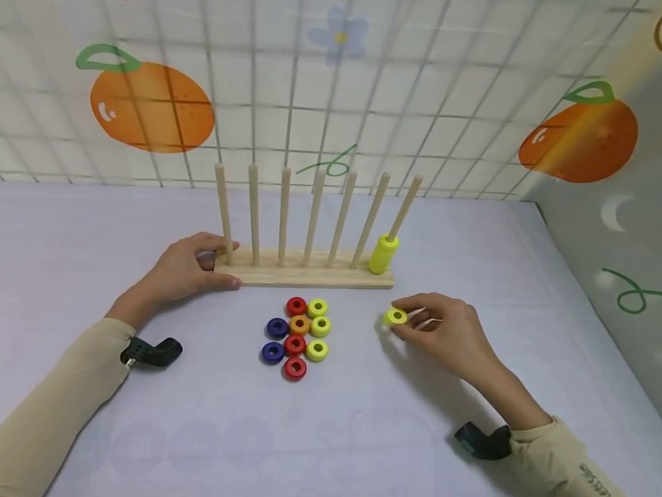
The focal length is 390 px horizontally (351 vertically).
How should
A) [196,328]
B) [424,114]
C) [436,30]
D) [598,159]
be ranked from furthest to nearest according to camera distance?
[598,159], [424,114], [196,328], [436,30]

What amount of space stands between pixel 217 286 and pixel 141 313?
0.342 ft

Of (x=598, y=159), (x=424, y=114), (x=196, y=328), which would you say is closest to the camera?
(x=196, y=328)

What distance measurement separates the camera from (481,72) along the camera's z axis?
0.49 meters

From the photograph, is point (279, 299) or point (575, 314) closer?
point (279, 299)

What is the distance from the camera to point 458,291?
0.62 metres

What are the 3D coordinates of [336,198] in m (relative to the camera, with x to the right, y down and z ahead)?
(0.009, -0.103, 0.710)

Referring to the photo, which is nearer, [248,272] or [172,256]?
[172,256]

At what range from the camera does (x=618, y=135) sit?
569 mm

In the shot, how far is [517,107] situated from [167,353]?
581 mm

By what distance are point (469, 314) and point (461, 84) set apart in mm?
329

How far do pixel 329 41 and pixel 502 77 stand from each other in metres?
0.23

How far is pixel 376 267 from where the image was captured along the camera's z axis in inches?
22.67

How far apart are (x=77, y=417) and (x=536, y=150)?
720 millimetres

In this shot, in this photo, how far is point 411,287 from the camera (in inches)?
24.28

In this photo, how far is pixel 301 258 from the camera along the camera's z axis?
1.862 ft

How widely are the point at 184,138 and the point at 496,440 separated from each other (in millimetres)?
571

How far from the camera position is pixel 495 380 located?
0.41 m

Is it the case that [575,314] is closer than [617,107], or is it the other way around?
[617,107]

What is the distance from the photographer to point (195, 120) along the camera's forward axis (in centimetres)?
52.2

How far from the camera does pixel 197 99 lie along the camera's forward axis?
0.49m

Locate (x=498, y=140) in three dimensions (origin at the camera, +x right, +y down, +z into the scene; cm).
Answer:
(25.9, -18.7, 60.7)

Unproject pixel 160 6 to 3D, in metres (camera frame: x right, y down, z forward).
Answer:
(-0.177, -0.281, 0.381)
